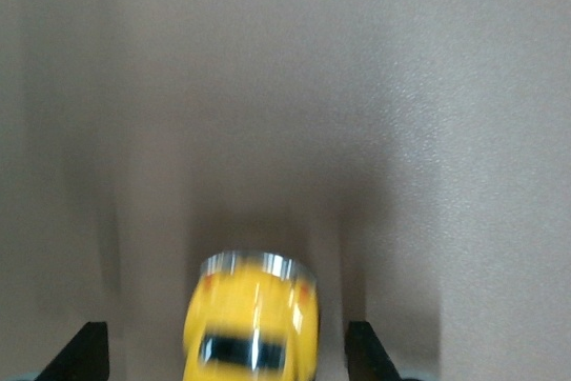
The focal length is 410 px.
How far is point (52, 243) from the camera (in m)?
0.160
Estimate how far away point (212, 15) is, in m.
0.143
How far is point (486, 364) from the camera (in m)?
0.136
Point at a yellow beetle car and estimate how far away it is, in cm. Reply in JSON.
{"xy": [252, 318], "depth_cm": 11.9}
